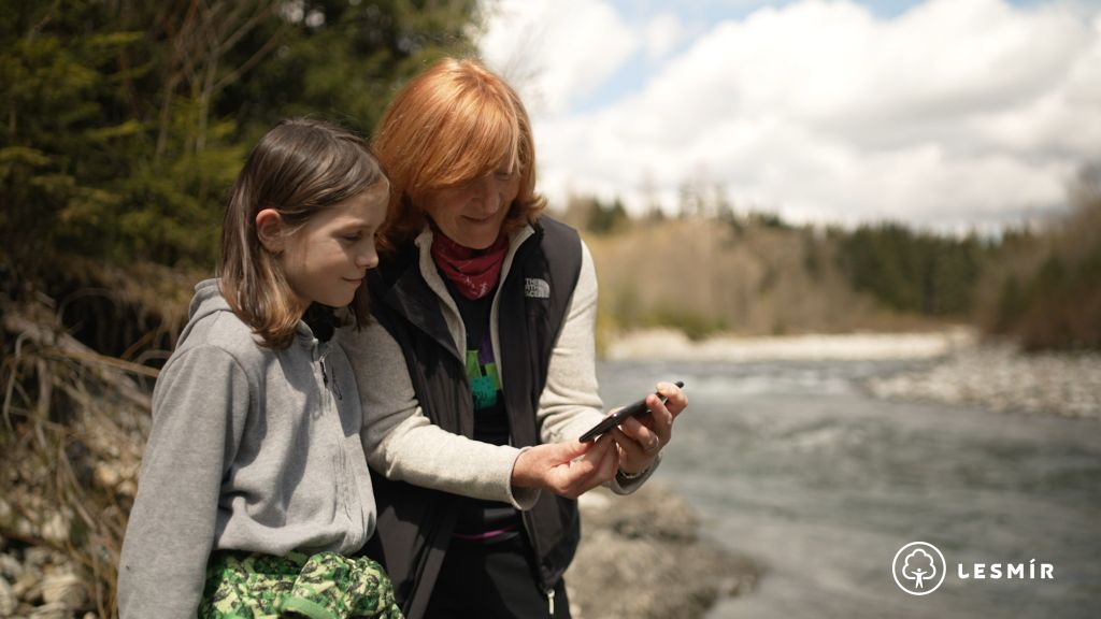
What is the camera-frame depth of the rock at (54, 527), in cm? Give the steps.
Opposite edges: (56, 511), (56, 542)
True size parallel to the image plane ≈ 11.9 cm
Size in the image = 542 − 511 = 31 px
Focal length ≈ 840 px
Depth = focal length × true size / size in the image = 840 × 11.9 / 31 = 322.5 cm
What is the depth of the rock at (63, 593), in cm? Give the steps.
Opposite edges: (41, 590), (84, 590)
True size parallel to the image plane ≈ 15.5 cm
Size in the image = 84 − 41 = 43 px
Depth = focal length × true size / size in the image = 840 × 15.5 / 43 = 302.8 cm
